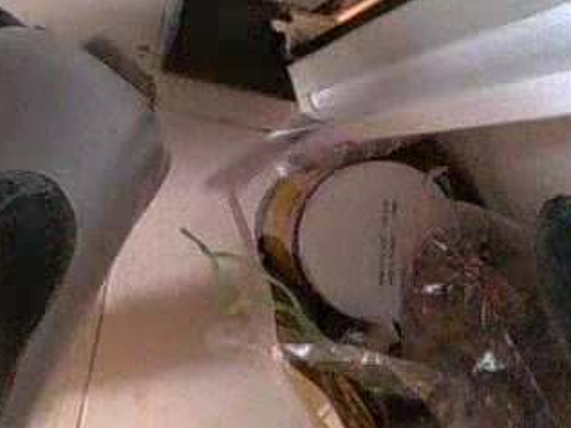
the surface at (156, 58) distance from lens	0.553 m
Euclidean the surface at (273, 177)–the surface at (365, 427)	0.199 m
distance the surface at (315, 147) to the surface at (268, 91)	0.067 m
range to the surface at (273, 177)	0.586 m
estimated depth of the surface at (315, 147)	0.547 m
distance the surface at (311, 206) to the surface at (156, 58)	0.171 m
